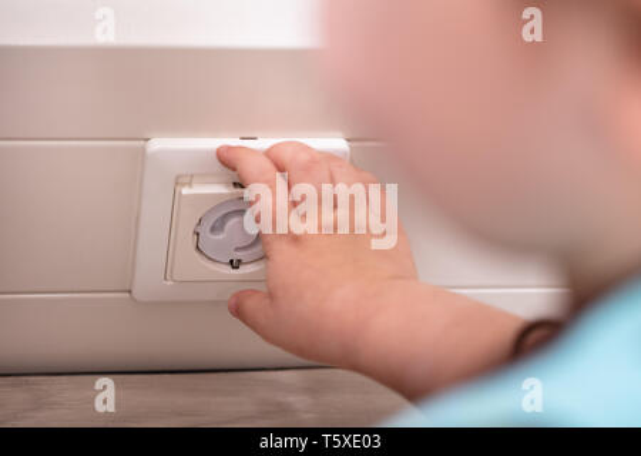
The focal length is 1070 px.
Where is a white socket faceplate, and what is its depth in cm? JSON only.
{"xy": [160, 210], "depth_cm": 40.8}
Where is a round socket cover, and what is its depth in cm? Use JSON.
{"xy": [228, 234], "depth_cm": 41.7}
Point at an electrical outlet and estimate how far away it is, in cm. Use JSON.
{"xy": [200, 221], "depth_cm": 41.3}
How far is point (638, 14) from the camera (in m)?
0.410
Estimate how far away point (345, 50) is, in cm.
40.5
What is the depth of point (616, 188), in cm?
43.5
